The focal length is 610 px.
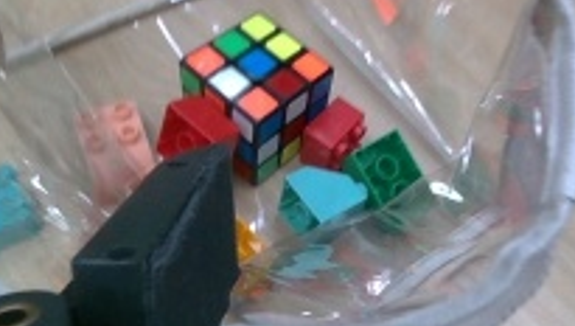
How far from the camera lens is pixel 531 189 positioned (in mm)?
151

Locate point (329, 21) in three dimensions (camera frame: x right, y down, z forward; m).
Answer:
(0.029, -0.096, 0.410)

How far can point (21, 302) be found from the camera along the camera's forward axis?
69 millimetres

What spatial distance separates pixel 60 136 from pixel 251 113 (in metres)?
0.12

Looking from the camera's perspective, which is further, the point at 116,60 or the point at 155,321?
the point at 116,60

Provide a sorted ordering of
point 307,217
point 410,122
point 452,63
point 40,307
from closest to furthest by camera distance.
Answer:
point 40,307, point 307,217, point 410,122, point 452,63

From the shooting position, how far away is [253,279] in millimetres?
300

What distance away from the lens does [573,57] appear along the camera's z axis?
147 millimetres

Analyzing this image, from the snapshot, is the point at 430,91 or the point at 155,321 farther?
the point at 430,91

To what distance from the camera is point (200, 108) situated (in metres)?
0.30

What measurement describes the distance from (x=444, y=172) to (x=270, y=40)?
0.413 ft

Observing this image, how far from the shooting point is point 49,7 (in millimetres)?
399

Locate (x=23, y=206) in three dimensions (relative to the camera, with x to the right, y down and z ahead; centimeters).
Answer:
(-12.3, 2.0, 30.8)

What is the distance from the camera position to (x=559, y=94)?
0.487ft

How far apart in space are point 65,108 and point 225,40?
0.10 meters

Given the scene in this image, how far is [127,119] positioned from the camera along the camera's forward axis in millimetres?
332

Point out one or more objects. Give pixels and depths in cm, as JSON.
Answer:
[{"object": "glossy puzzle cube", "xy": [256, 88], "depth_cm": 30.2}]

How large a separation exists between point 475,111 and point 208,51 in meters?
0.17
